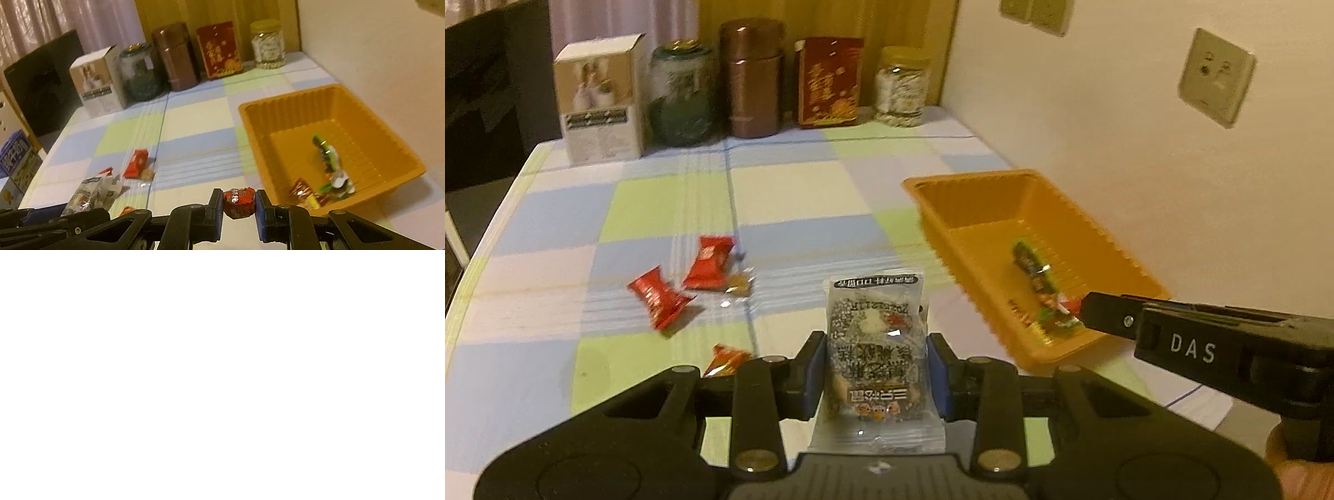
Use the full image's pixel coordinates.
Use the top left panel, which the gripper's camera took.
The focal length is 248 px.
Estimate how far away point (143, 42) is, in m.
0.700
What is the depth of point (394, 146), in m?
0.304
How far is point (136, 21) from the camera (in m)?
1.352
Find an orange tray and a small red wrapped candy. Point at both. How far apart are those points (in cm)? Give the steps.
Orange tray: at (387, 132), depth ≈ 31.9 cm
Small red wrapped candy: at (239, 201), depth ≈ 12.8 cm
Gap in the image plane ≈ 22.5 cm
Depth gap = 31.9 - 12.8 = 19.1 cm
Straight-line distance = √(gap in the image plane² + depth gap²) = √(22.5² + 19.1²) = 29.5 cm
